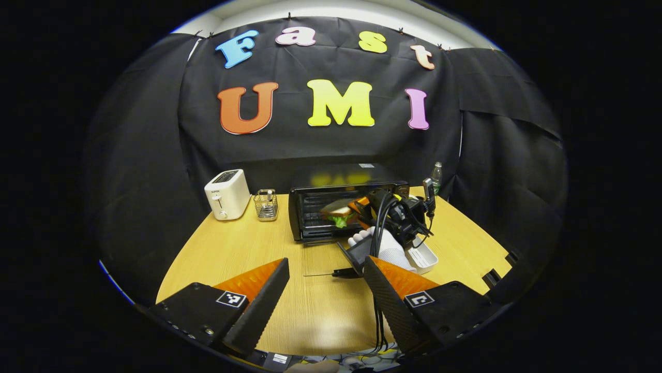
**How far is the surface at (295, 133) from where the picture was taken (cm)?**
Maybe 68.6 centimetres.

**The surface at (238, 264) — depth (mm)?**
Roughly 350 millimetres.

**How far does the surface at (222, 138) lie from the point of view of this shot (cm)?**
I'd estimate 62.6 centimetres.

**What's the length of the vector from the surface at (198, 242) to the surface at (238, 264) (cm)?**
~19.7 centimetres

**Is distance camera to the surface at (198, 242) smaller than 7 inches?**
nope

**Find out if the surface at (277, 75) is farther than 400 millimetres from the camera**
yep

